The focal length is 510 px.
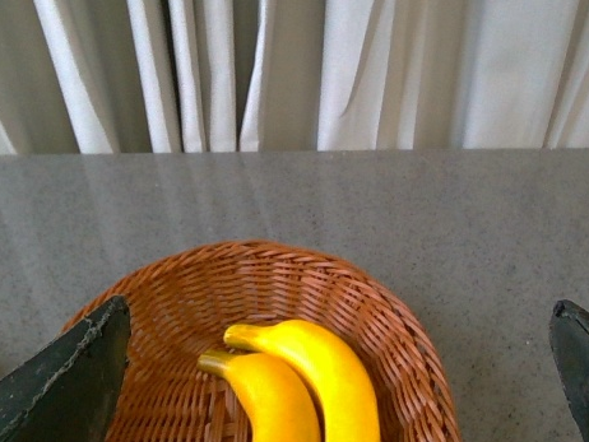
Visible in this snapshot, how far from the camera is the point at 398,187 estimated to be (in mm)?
563

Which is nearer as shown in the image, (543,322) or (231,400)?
(231,400)

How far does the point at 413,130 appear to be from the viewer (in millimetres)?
615

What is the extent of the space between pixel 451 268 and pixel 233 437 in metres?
0.242

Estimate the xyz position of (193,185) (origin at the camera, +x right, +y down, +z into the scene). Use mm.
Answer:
(-116, -41, 581)

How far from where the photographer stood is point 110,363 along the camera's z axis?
90 mm

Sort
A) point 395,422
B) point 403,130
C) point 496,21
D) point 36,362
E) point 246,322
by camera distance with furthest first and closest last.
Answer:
point 403,130 > point 496,21 > point 246,322 > point 395,422 > point 36,362

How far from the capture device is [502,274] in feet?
1.456

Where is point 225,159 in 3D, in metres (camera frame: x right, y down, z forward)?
(-0.086, -0.076, 0.627)

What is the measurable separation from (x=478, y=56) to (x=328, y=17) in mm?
179

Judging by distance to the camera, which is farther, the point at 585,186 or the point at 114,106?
the point at 114,106

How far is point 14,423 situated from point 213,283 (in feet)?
1.035

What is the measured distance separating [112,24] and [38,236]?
0.262 meters

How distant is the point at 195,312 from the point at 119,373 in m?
0.292

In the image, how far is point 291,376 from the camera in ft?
1.029

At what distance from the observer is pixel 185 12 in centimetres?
53.1

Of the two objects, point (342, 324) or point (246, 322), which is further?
point (246, 322)

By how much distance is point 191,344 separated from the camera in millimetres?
377

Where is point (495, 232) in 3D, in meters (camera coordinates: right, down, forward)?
(0.196, 0.011, 0.493)

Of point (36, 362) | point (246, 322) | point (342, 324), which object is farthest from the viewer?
point (246, 322)

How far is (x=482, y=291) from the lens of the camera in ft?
1.407

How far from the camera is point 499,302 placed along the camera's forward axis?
41.7cm

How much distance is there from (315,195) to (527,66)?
0.278m
